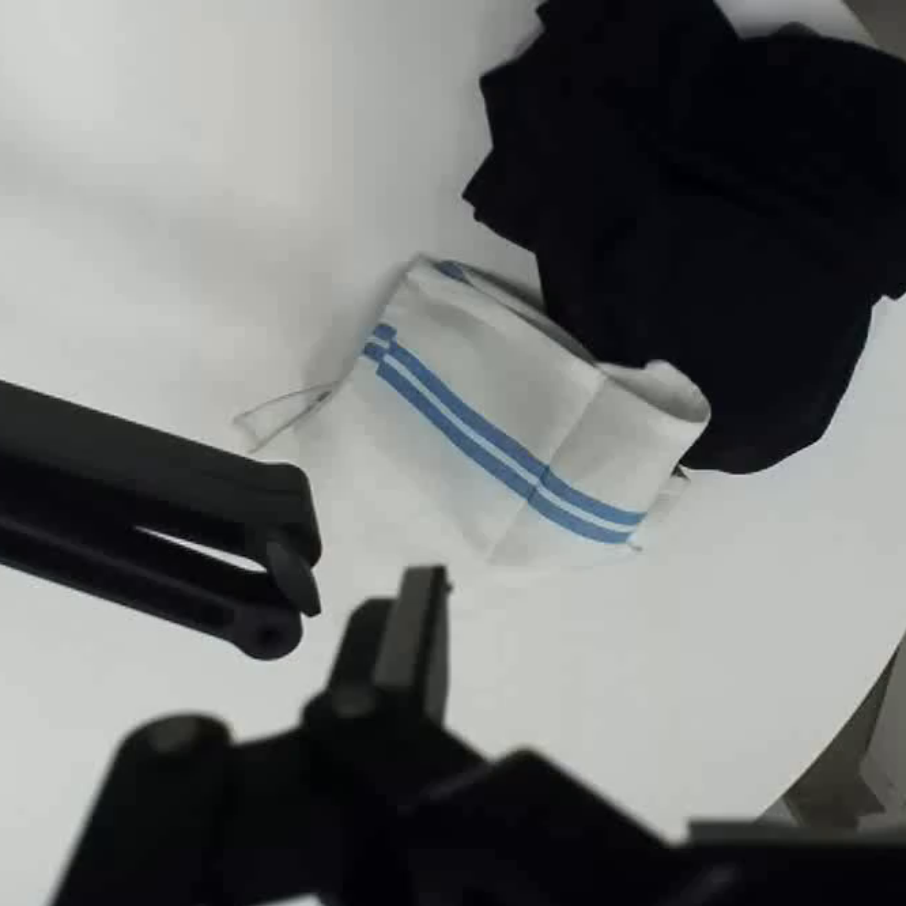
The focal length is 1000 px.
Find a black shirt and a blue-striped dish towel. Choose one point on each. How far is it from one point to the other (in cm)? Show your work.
Black shirt: at (718, 219), depth ≈ 54.2 cm
Blue-striped dish towel: at (514, 423), depth ≈ 56.6 cm
Offset across the image ≈ 15.6 cm
Depth offset = 56.6 − 54.2 = 2.4 cm
Total distance = √(offset across the image² + depth offset²) = √(15.6² + 2.4²) = 15.8 cm
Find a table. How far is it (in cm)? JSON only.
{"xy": [132, 204], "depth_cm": 53.3}
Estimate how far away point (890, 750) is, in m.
1.903
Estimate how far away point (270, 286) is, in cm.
56.9
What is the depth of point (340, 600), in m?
0.621
